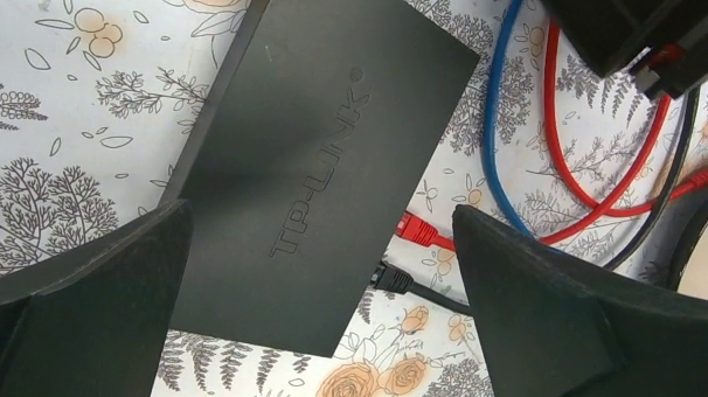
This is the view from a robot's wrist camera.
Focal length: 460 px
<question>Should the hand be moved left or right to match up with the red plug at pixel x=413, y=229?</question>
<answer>Right.</answer>
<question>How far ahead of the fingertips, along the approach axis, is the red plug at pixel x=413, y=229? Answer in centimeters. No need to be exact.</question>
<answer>About 4 cm.</answer>
